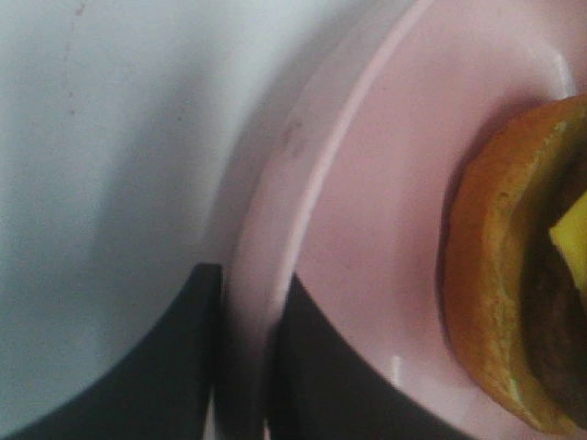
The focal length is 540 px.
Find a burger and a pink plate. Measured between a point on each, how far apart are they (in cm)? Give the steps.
Burger: pixel (519, 253), depth ≈ 14.0 cm
Pink plate: pixel (456, 52), depth ≈ 15.0 cm
Offset across the image ≈ 5.5 cm
Depth offset = 15.0 - 14.0 = 1.0 cm
Total distance = √(offset across the image² + depth offset²) = √(5.5² + 1.0²) = 5.6 cm
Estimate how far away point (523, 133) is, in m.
0.149
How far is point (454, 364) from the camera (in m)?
0.161
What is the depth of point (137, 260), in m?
0.126
